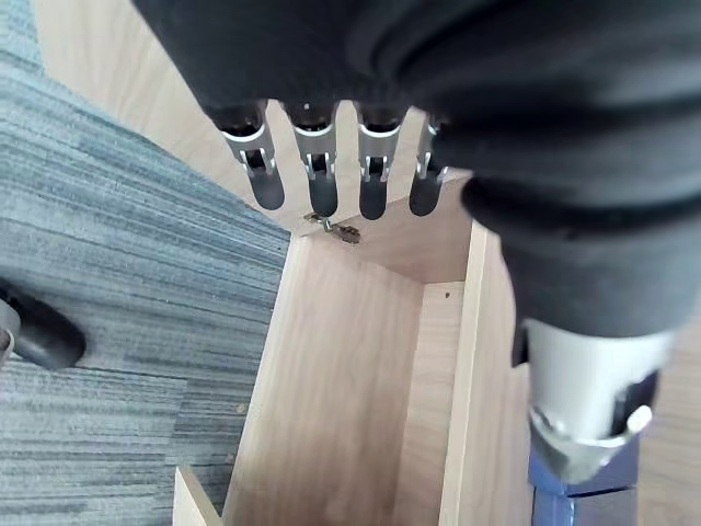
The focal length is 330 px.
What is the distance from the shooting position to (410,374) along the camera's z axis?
0.77m

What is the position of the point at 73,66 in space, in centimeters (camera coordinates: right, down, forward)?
(-35.4, -25.3, 40.6)

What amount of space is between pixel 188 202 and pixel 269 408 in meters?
0.39

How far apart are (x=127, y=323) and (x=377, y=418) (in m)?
0.49

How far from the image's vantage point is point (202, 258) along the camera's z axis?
0.59m

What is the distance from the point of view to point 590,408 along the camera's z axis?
0.06m

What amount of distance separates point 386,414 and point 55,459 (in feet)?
1.80

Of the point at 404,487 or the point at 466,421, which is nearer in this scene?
the point at 466,421

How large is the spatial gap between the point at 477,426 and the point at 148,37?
477 millimetres

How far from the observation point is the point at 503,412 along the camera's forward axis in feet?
1.01

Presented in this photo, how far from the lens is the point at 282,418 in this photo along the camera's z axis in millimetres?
590

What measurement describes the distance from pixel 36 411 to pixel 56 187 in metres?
0.32

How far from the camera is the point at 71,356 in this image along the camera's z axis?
470mm

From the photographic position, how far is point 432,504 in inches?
25.40

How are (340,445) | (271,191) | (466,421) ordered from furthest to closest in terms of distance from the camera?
(340,445), (466,421), (271,191)

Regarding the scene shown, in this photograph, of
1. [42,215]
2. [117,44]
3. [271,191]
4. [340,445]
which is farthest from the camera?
[340,445]

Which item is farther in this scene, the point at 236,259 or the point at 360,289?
the point at 360,289

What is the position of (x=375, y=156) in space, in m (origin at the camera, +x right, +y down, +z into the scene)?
(0.006, -0.050, 0.145)

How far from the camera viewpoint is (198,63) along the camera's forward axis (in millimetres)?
61

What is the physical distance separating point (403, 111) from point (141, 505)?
2.225 feet

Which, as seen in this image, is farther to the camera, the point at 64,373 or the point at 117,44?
the point at 64,373

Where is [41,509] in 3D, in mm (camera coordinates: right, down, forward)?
(-438, 325, 441)

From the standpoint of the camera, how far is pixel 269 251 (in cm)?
67.0
